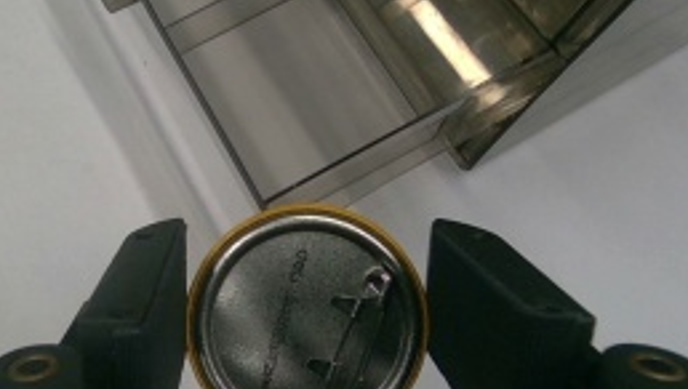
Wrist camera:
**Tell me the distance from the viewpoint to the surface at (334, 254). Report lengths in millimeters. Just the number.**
87

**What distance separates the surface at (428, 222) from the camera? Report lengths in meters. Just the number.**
0.230

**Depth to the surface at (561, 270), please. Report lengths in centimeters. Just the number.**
23.4

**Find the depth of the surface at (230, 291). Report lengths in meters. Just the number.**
0.085

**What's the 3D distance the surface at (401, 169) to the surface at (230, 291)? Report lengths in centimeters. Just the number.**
15.5

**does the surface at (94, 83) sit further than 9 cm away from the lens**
Yes

